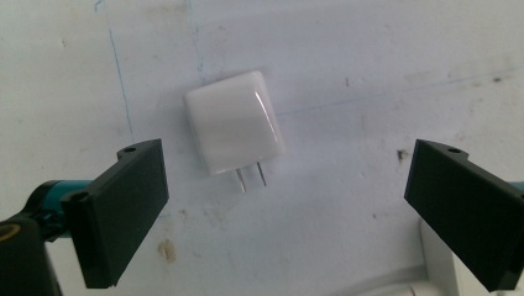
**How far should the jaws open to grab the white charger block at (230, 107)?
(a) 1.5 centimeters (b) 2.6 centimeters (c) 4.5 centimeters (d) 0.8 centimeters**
c

